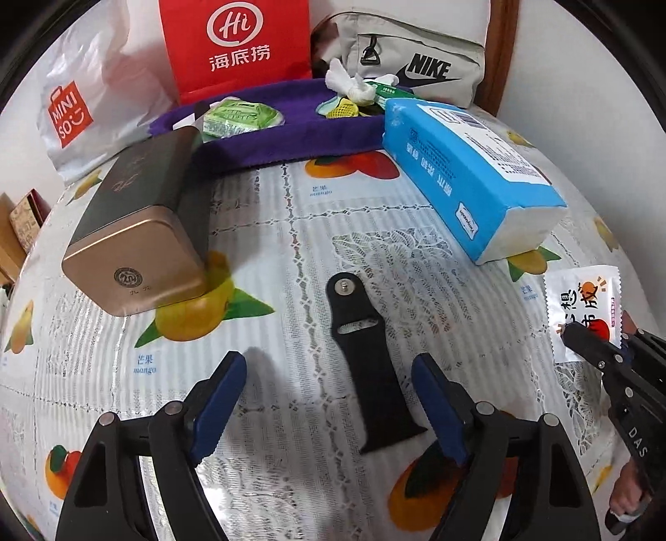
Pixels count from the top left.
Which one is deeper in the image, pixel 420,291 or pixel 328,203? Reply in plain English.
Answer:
Looking at pixel 328,203 and pixel 420,291, the one further back is pixel 328,203.
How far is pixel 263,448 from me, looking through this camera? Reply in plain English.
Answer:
From where the picture was taken, pixel 263,448 is about 97 millimetres away.
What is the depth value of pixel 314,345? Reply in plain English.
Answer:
Pixel 314,345 sits 124 millimetres from the camera.
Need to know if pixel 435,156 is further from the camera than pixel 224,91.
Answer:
No.
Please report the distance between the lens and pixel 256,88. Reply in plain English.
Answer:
The distance between the lens and pixel 256,88 is 283 millimetres.
